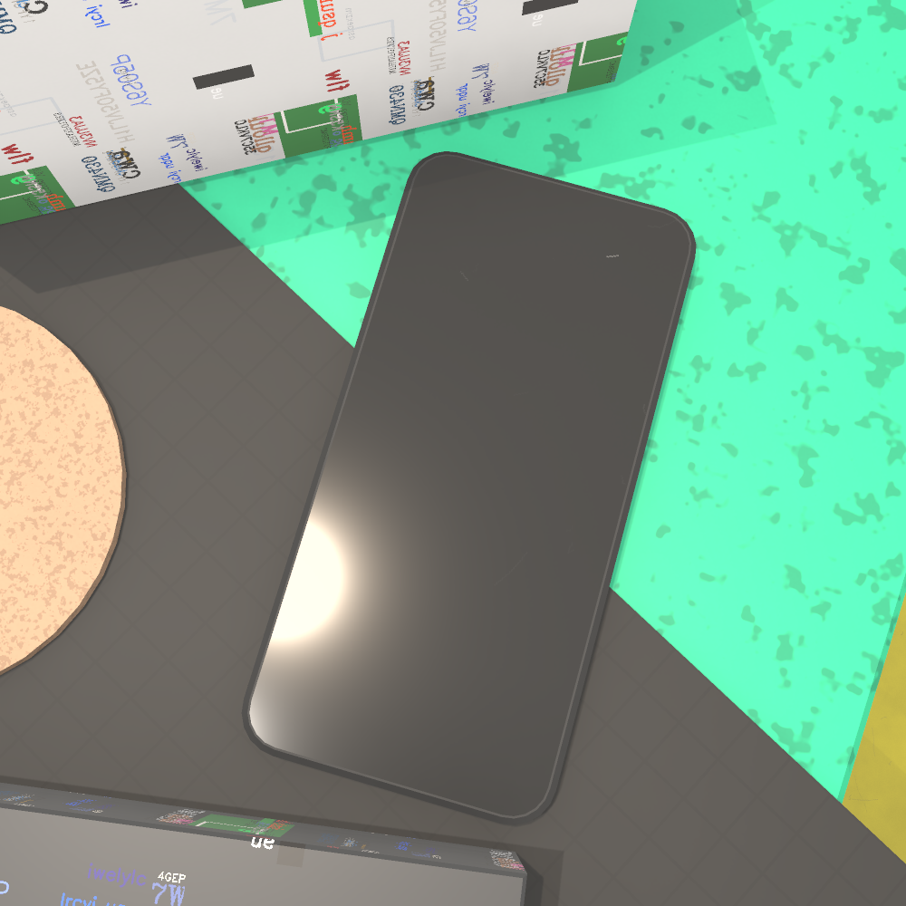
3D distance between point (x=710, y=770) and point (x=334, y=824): 0.09 m
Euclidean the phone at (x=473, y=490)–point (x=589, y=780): 0.07 m
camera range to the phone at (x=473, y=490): 0.29 m
